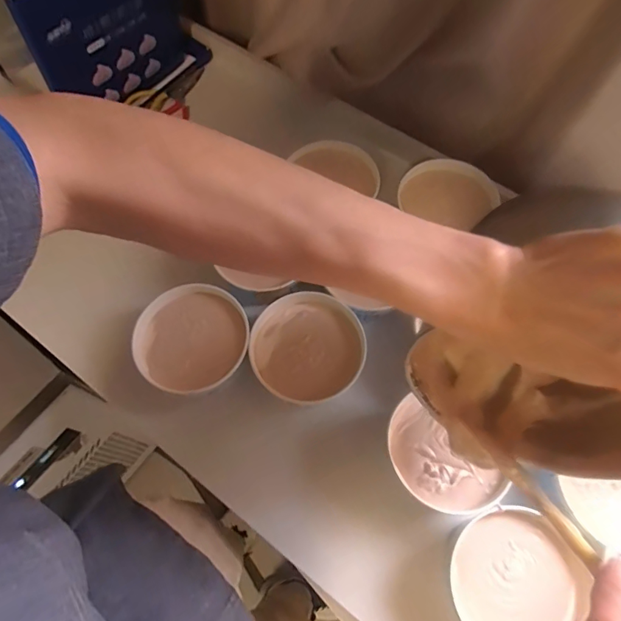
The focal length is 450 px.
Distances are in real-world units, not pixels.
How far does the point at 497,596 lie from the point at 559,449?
21.0 cm

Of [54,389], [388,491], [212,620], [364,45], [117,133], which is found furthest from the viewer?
[364,45]

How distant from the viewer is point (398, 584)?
0.580 metres

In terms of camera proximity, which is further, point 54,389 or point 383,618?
point 54,389

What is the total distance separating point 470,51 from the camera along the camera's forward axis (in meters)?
0.700

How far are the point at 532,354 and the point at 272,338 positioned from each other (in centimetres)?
43.4

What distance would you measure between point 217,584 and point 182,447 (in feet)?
0.744

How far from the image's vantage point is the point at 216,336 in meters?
0.647

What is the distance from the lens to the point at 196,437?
64.3 cm

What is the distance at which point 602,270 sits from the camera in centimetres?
22.7

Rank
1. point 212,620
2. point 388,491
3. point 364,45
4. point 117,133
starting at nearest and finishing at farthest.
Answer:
point 117,133, point 212,620, point 388,491, point 364,45

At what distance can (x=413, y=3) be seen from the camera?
2.312ft

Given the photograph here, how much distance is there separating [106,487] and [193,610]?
137mm

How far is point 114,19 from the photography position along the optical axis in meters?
0.723

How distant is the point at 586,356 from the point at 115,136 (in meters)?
0.261

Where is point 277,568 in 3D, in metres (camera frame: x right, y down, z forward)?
(-0.091, 0.717, 1.246)

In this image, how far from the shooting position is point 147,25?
787 millimetres

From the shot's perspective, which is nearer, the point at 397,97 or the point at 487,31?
the point at 487,31

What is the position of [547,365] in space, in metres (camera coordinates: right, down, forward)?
(0.134, 0.031, 0.253)

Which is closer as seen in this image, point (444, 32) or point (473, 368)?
point (473, 368)

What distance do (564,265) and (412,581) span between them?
50.3 cm

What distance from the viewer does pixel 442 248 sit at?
251 millimetres

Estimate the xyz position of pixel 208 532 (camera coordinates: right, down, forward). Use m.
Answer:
(-0.134, 0.292, 0.589)
